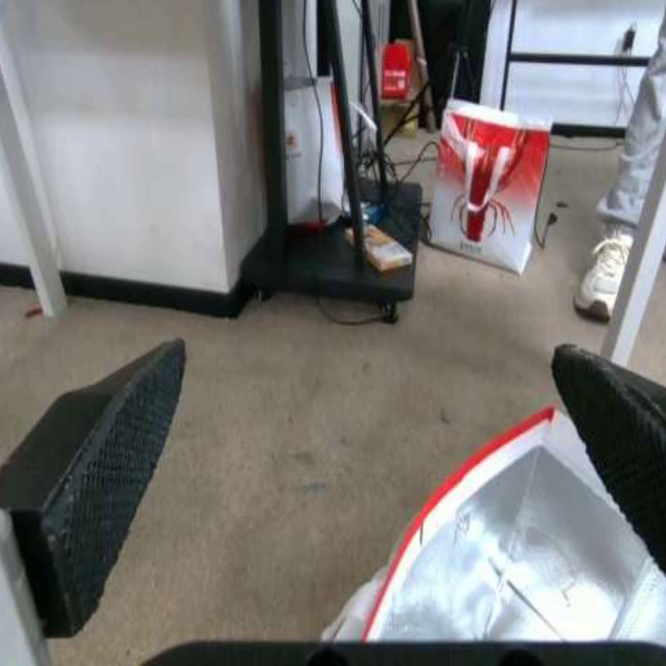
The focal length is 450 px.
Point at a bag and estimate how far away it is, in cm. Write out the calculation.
Location: (492, 151)
Opposite edges: (435, 177), (538, 195)
Span in pixels = √((538 - 435)² + (195 - 177)²) = 105 px
Real span ≈ 27.9 cm
Distance from the camera = focal length × real span / span in pixels = 450 × 27.9 / 105 = 119.6 cm
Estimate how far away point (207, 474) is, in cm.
71.9
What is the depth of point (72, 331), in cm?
101.6
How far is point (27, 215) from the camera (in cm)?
97.2
